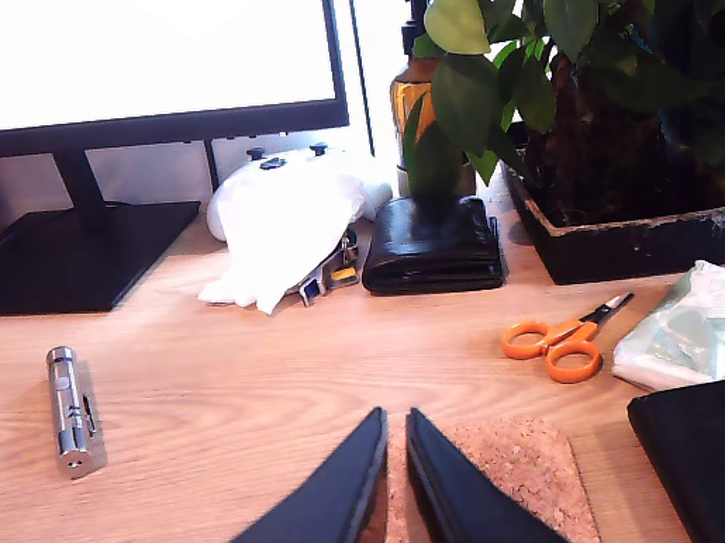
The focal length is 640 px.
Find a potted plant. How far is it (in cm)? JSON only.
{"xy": [622, 221], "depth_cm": 38.6}
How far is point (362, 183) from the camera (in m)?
0.499
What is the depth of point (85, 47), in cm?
40.4
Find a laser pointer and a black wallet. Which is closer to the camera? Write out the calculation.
Laser pointer: at (71, 408), depth ≈ 34.4 cm
Black wallet: at (432, 251), depth ≈ 42.3 cm
Compare the depths: 34.4 < 42.3
Answer: laser pointer
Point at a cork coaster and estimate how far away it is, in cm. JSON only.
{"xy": [524, 477], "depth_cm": 27.6}
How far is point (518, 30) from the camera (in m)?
0.364
